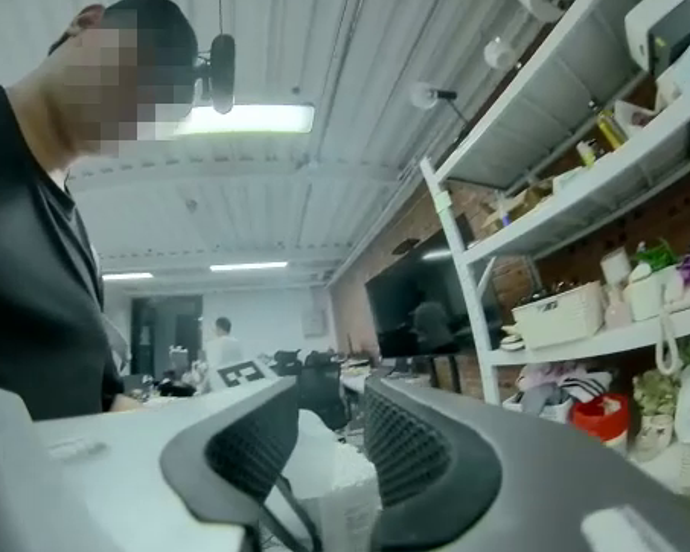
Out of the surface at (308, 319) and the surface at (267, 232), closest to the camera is the surface at (267, 232).
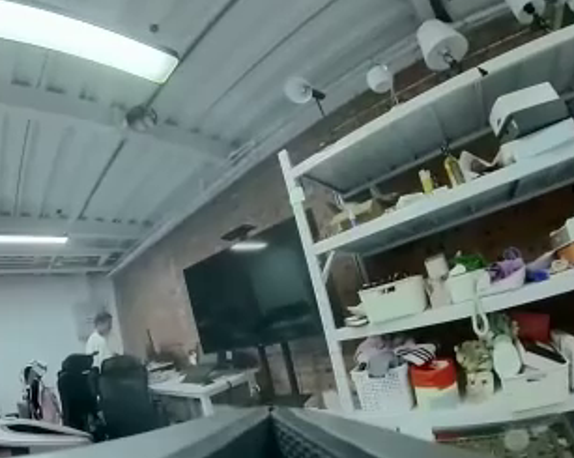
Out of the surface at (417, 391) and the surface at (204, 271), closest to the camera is the surface at (417, 391).
